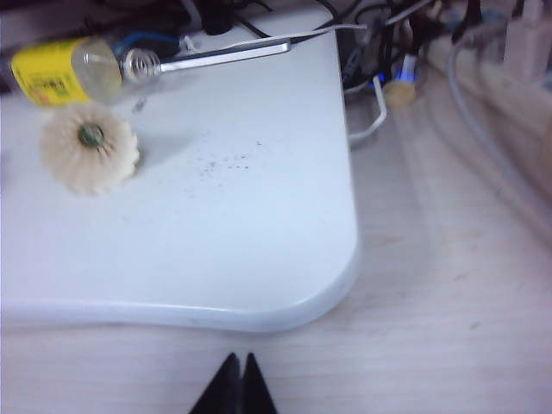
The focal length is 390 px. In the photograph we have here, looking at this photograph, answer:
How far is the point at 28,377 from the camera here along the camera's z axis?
0.252 m

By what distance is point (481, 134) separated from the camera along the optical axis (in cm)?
30.8

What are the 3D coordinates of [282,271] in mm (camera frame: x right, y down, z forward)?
(1, 33, 197)

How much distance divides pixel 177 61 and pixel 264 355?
0.339 m

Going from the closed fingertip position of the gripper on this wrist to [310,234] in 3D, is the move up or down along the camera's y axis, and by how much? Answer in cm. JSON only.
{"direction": "up", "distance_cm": 2.2}

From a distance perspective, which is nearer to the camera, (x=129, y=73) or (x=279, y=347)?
(x=279, y=347)

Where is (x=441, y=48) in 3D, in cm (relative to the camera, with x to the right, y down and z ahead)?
(16.5, -16.2, 40.7)

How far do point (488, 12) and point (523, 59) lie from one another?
10.6 centimetres

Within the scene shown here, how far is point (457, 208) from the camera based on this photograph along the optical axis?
0.921 feet

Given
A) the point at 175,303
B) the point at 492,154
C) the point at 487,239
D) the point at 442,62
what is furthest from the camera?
the point at 442,62

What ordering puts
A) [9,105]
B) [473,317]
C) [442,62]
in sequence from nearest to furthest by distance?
[473,317]
[442,62]
[9,105]

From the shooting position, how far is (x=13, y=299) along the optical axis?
223 mm

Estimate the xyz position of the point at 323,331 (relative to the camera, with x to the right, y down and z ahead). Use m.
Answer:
(0.025, 0.074, 0.232)

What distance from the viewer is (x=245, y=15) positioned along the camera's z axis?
0.511 m

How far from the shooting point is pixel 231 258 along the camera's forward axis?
0.211 meters

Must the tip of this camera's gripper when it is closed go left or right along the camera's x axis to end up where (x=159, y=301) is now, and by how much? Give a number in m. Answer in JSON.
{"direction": "left", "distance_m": 0.052}

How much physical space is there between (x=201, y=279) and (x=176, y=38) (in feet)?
1.213

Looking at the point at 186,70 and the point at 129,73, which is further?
the point at 186,70

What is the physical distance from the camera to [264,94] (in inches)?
13.69

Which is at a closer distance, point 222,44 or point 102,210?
point 102,210

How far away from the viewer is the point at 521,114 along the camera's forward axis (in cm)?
32.2

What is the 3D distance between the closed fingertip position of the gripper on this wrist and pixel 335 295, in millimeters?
97

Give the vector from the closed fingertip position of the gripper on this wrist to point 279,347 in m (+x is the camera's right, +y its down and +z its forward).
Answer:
(0.008, 0.046, 0.135)

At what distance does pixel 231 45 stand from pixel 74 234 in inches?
11.24

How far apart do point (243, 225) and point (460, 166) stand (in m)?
0.190

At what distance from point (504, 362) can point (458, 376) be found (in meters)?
0.024

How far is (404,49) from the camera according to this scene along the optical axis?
1.421ft
